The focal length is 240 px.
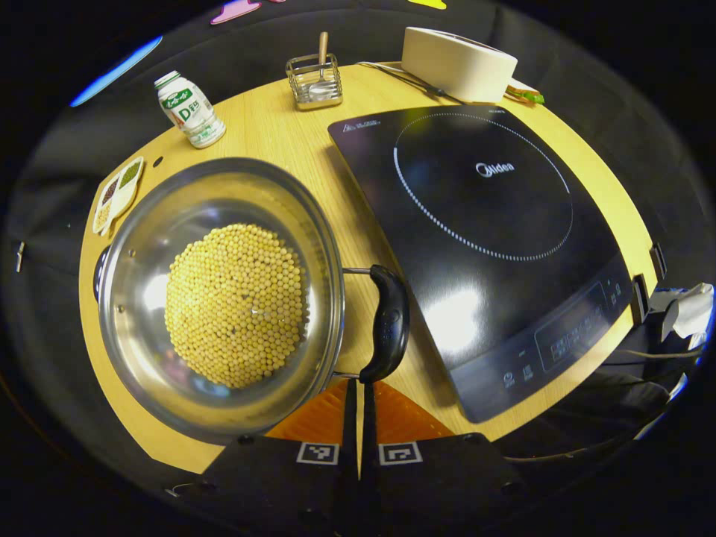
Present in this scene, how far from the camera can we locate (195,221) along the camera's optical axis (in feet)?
0.719

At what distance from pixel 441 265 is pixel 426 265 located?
0.012 m

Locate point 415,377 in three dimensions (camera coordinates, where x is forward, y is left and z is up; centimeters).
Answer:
(18.9, -5.2, -11.1)

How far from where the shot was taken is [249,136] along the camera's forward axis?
0.295 m

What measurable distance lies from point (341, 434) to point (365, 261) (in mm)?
175

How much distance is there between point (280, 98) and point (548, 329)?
54.0 cm

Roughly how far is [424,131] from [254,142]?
246 mm

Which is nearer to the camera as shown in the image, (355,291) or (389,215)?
(389,215)

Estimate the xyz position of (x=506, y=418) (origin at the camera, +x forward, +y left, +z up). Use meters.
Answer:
(0.168, -0.160, -0.179)

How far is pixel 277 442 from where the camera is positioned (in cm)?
5.9

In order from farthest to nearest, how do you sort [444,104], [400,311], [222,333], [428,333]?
[444,104] → [222,333] → [428,333] → [400,311]

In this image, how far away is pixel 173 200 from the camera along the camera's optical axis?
0.194 m

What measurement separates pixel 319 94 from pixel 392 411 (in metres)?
0.426

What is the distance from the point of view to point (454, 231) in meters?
0.172

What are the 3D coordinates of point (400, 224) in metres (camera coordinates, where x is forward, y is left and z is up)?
(0.177, -0.032, 0.038)

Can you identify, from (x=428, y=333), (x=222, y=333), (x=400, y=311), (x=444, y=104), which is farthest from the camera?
(x=444, y=104)

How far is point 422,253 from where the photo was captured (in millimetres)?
170

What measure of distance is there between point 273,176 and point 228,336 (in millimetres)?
175

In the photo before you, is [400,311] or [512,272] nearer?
[400,311]

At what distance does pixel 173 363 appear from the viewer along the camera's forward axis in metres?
0.186

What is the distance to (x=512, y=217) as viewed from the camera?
0.561 feet

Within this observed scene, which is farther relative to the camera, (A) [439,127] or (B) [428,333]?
(A) [439,127]

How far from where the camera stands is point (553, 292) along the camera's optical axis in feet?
0.498
